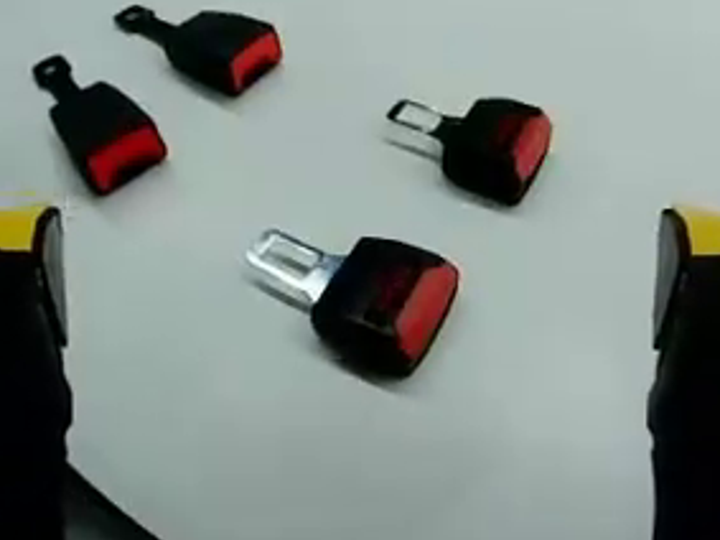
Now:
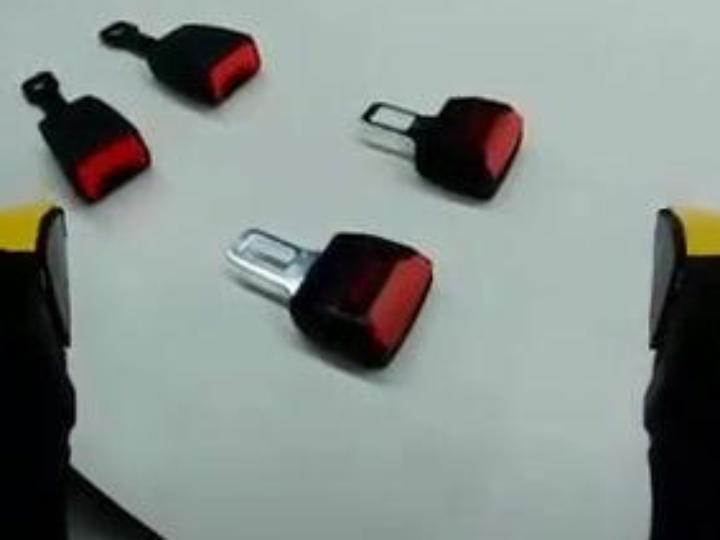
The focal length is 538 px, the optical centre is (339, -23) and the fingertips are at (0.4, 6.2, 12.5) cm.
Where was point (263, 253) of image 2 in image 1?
[283, 256]
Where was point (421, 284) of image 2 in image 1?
[446, 293]
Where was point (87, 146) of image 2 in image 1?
[100, 136]
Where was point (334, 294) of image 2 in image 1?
[359, 302]
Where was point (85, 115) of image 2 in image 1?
[98, 103]
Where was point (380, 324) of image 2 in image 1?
[405, 335]
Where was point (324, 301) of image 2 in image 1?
[348, 309]
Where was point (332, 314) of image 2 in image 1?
[356, 323]
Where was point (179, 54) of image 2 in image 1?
[197, 42]
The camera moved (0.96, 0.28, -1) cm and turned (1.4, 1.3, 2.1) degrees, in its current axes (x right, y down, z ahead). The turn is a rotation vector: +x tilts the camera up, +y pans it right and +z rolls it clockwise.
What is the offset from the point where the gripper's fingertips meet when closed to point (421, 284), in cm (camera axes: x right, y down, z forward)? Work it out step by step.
In image 1: (446, 293)
Lens distortion: too large to triangulate
Depth by eye ~ 19.4 cm
Right of the camera ~ 3.4 cm
Down from the camera ~ 12.6 cm
From the fingertips = (right, down, depth) - fingertips = (3.4, 12.6, 19.4) - (0.4, 6.2, 12.5) = (3.0, 6.4, 6.9) cm
Would the fingertips close on that exact spot? no
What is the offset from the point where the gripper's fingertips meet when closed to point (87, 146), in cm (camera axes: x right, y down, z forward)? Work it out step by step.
In image 1: (100, 136)
Lens distortion: too large to triangulate
Depth by eye ~ 26.6 cm
Right of the camera ~ -14.1 cm
Down from the camera ~ 9.4 cm
From the fingertips = (right, down, depth) - fingertips = (-14.1, 9.4, 26.6) - (0.4, 6.2, 12.5) = (-14.5, 3.2, 14.1) cm
Would the fingertips close on that exact spot? no
